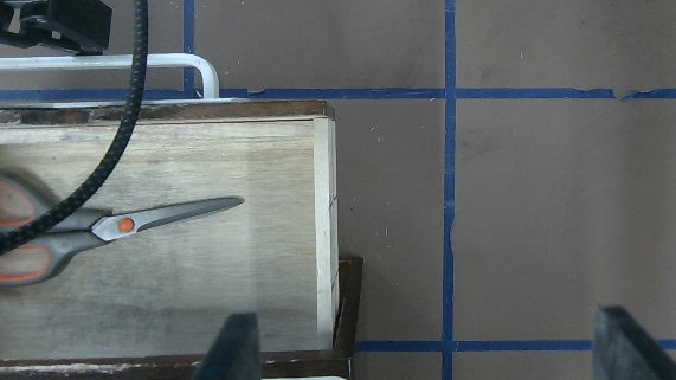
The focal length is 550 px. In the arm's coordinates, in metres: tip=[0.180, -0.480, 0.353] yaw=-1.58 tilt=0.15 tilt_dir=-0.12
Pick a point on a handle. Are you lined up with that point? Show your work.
Handle: at (43, 258)
Where the gripper would land: (392, 202)
Error right in the picture ≈ -0.247 m
Error up in the picture ≈ -0.020 m
Picture right, in the arm's axes = (cos(yaw), sin(yaw)) = (cos(-1.58), sin(-1.58)) = (-0.009, -1.000)
Picture up, in the arm's axes = (-sin(yaw), cos(yaw)) = (1.000, -0.009)
Move = error right × picture right + error up × picture up = -0.247 × (-0.009, -1.000) + (-0.020) × (1.000, -0.009) = (-0.018, 0.247) m
Target = tip + move = (0.180, -0.480) + (-0.018, 0.247) = (0.162, -0.233) m
Distance to move = √((-0.018)² + 0.247²) = 0.248 m
Lined up (within 0.02 m)? 0.248 ≥ 0.02, so no
